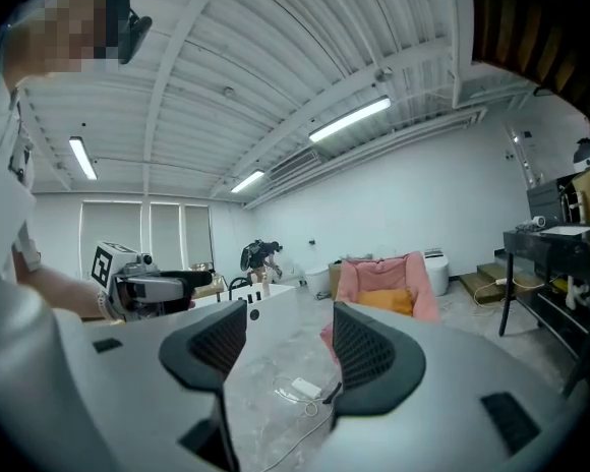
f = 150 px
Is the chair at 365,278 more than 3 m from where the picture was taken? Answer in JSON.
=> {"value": false}
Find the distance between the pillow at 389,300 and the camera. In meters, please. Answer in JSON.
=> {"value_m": 0.844}
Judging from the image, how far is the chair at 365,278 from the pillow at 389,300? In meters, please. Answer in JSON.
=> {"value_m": 0.302}
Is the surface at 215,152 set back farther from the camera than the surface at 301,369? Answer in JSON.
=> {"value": true}
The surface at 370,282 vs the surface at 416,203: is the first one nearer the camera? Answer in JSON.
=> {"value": true}
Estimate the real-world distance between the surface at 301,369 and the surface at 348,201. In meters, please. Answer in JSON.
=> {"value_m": 2.970}
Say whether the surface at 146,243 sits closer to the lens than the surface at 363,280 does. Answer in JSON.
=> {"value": false}
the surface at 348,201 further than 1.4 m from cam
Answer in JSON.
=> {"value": true}
